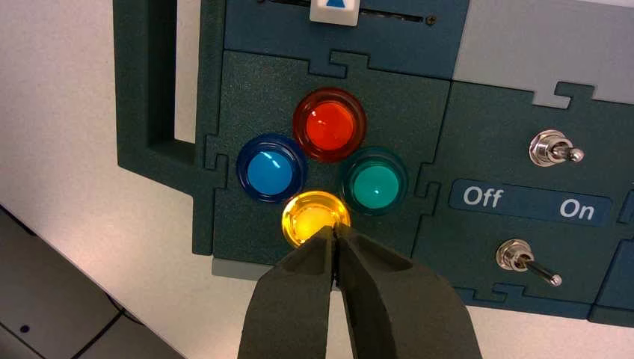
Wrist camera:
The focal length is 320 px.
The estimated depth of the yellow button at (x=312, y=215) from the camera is 14.5 centimeters.
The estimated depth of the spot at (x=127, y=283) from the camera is 26.6 centimeters.
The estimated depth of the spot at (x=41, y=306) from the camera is 40.4 centimeters.
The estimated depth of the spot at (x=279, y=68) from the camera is 13.5 centimeters.
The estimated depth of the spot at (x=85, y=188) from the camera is 24.4 centimeters.
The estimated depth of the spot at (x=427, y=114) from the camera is 13.9 centimeters.
